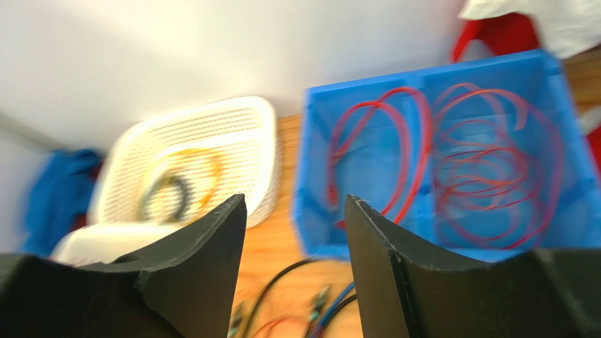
**Question:** Along the gripper's forward direction, how far do the fingertips have left to the blue bin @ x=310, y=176? (Unit: centimeters) Number only.
**Answer:** 17.3

**Question:** left or right for the blue bin
**Answer:** right

